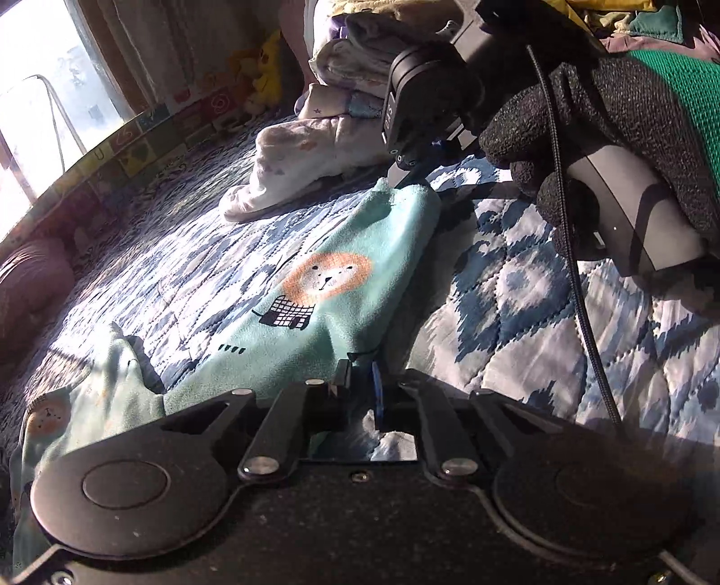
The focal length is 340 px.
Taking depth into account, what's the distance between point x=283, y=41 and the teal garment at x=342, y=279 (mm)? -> 1482
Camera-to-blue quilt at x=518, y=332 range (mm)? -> 144
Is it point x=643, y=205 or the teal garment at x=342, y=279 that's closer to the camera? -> point x=643, y=205
